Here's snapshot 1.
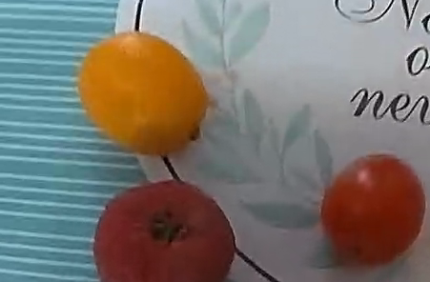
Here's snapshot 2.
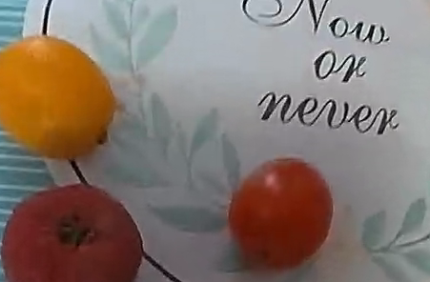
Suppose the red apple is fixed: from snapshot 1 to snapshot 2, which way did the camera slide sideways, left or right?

right

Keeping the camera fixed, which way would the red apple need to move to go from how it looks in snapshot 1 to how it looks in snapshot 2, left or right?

left

